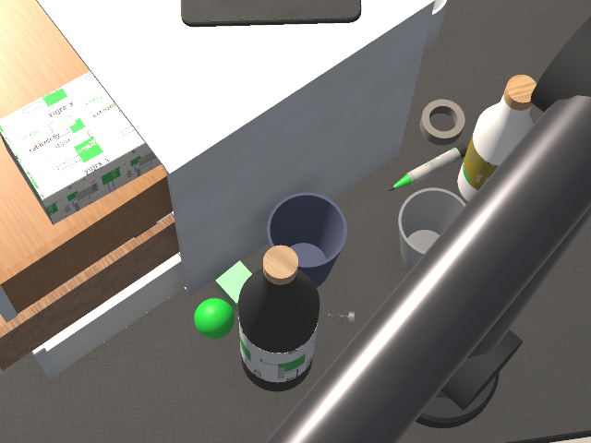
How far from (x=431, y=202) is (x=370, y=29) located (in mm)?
288

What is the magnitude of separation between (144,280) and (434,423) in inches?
13.00

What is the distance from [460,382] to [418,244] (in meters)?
0.240

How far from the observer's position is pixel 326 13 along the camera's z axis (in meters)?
1.162

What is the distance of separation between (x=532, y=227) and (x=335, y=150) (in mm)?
459

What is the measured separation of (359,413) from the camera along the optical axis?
866mm

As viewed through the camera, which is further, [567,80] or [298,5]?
[298,5]

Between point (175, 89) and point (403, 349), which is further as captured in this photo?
point (175, 89)

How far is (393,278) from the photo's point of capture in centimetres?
143.6

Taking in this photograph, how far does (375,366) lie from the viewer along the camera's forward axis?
87.5 cm

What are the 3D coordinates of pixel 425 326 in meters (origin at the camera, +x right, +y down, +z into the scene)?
(0.087, 0.070, 0.882)

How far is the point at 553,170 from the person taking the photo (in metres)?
0.912

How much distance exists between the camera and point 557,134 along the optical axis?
92.3cm

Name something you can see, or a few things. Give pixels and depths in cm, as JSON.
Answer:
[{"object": "bottle", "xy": [278, 322], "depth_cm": 119.3}, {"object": "marker", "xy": [431, 167], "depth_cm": 146.9}]

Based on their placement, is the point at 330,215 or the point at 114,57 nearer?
the point at 114,57

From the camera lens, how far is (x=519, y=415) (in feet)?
4.540

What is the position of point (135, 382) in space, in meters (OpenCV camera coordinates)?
(-0.168, 0.169, 1.387)

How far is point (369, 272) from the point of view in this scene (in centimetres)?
143.8
